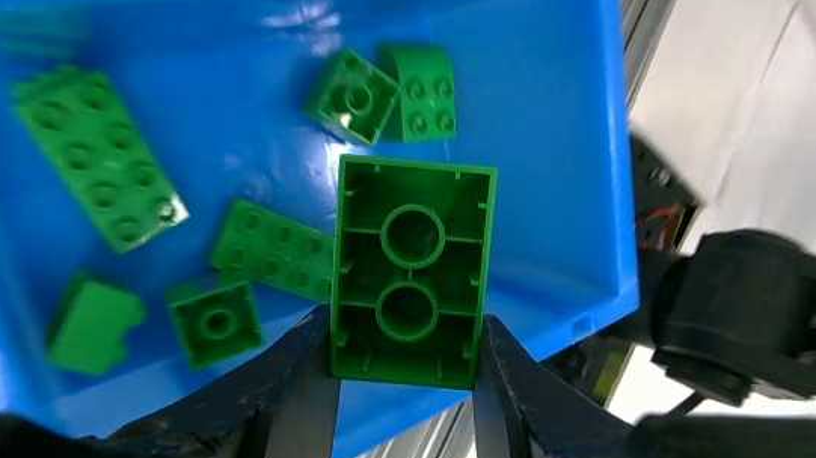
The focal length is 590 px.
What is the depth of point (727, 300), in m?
0.298
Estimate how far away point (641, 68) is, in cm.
39.9
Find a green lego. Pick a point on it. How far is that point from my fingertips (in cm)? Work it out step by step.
Where the fingertips would meet: pixel (405, 323), depth ≈ 14.9 cm
Green lego: pixel (409, 271), depth ≈ 12.8 cm
Forward = object depth - fingertip depth = 12.8 - 14.9 = -2.1 cm
Right of the fingertips ≈ 0.2 cm
Down from the fingertips ≈ -1.3 cm
Total distance = sqrt(forward^2 + right^2 + down^2) = sqrt((-2.1)^2 + 0.2^2 + (-1.3)^2) = 2.5 cm
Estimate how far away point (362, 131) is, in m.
0.274
